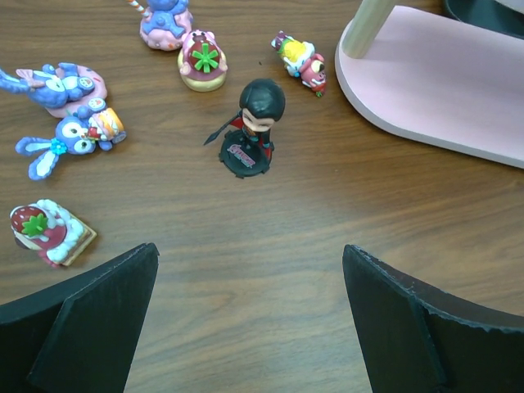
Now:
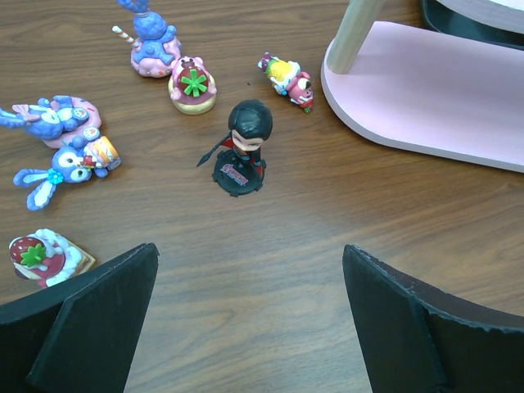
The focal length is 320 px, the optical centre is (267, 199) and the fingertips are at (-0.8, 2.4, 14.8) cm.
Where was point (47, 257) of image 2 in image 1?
[49, 228]
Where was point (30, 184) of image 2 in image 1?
[33, 153]
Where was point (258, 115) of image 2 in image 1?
[271, 94]
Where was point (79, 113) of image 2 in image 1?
[85, 82]
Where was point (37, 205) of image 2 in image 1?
[39, 174]
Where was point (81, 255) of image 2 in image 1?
[83, 228]
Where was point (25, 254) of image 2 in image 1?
[27, 223]
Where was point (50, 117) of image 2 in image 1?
[55, 84]
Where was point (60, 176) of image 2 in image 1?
[64, 146]
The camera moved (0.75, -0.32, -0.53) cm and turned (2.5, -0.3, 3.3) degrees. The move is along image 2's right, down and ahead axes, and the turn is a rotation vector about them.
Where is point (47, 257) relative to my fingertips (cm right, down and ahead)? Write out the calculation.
Same point in image 1: (49, 228)
Lens distortion: small
Without the rotation = (49, 228) rotated by (-2.5, 0.3, -3.3) degrees = (53, 255)
Disparity in x = 53 − 47 = 6 px, too small to triangulate
Depth by eye ≈ 24.8 cm
Right of the camera ≈ -17.2 cm
Down from the camera ≈ 4.6 cm
From the fingertips = (right, down, depth) − fingertips = (-17.2, 4.6, 24.8) − (-0.8, 2.4, 14.8) = (-16.4, 2.2, 10.0) cm
Is that point where the fingertips would close? no
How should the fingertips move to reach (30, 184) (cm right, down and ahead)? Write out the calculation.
Same point in image 1: (33, 153)
Lens distortion: small
Without the rotation = (33, 153) rotated by (-2.5, 0.3, -3.3) degrees = (35, 181)
Disparity in x = 35 − 30 = 5 px, too small to triangulate
Depth by eye ≈ 29.0 cm
Right of the camera ≈ -21.7 cm
Down from the camera ≈ -1.3 cm
From the fingertips = (right, down, depth) − fingertips = (-21.7, -1.3, 29.0) − (-0.8, 2.4, 14.8) = (-20.9, -3.7, 14.2) cm
Is that point where the fingertips would close? no
